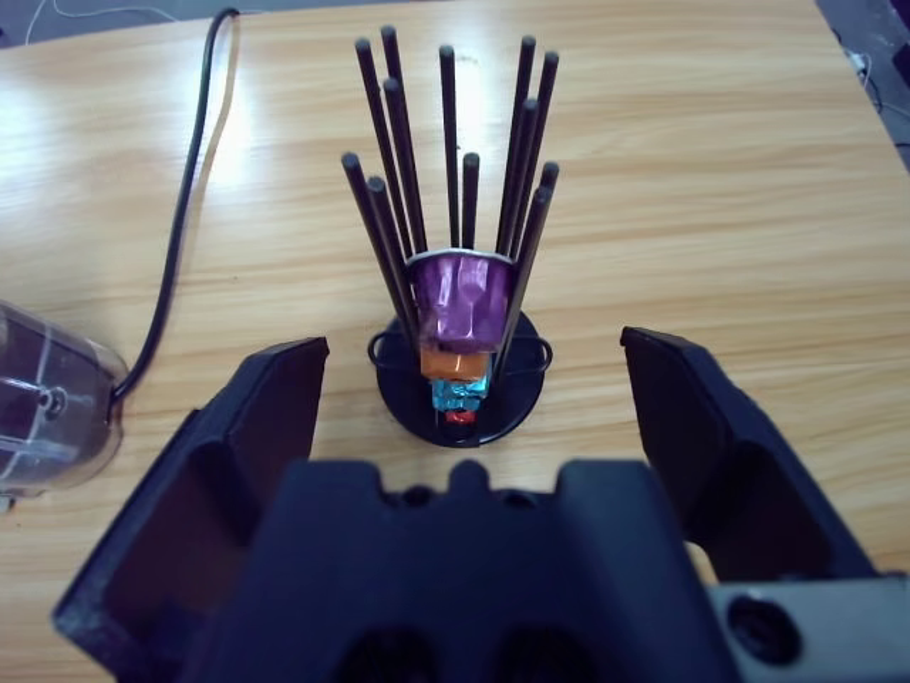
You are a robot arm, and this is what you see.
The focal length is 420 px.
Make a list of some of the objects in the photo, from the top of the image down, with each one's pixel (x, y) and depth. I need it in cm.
1. purple coffee capsule: [462, 296], 11.6 cm
2. black capsule holder: [407, 394], 26.9 cm
3. clear plastic container: [60, 426], 22.2 cm

